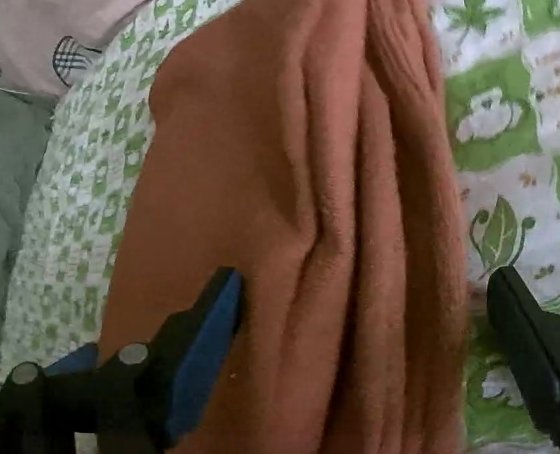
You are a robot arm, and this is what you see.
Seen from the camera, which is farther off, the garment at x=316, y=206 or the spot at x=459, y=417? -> garment at x=316, y=206
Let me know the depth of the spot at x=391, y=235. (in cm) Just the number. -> 11.9
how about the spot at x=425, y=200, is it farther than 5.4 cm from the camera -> Yes
